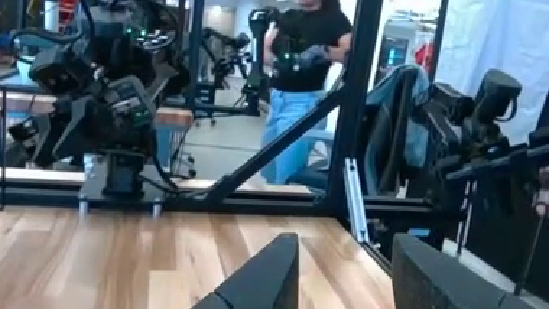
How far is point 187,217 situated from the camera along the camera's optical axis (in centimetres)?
75.8

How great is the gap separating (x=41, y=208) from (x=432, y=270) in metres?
0.74

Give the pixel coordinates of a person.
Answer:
(305, 41)

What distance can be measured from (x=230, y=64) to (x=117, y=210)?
1976 millimetres

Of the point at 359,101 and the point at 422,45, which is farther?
the point at 422,45

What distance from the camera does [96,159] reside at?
2.470ft

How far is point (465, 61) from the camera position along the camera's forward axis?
8.418ft

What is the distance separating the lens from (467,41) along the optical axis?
2569mm

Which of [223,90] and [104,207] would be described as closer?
[104,207]

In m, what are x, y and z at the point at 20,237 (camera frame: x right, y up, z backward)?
(-0.324, -0.107, -0.618)

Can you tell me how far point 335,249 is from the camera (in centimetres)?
69.7

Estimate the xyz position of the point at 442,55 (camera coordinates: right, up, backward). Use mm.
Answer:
(1014, 594, -2764)

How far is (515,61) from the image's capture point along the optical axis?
7.328 ft

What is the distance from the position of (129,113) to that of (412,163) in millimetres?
1788

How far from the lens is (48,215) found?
69.6cm

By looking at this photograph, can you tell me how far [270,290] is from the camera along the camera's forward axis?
75mm

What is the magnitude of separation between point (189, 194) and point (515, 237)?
1.96m

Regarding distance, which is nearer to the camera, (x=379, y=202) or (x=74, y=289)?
(x=74, y=289)
